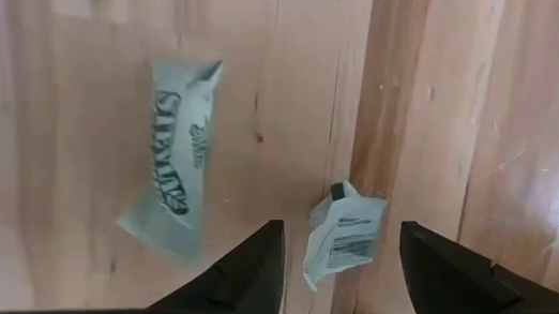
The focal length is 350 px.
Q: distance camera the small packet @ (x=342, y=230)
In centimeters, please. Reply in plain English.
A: Maybe 10.3 cm.
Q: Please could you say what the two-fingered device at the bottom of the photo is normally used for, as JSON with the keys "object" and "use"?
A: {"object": "gripper", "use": "grasping and picking up objects"}
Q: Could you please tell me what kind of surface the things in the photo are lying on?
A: A wooden plank surface
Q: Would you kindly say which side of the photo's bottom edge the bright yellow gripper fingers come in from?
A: The fingers are black, not yellow.
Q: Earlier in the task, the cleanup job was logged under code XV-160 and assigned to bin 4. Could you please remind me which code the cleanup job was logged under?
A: The cleanup job was logged under code XV-160.
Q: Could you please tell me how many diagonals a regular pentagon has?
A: Five diagonals
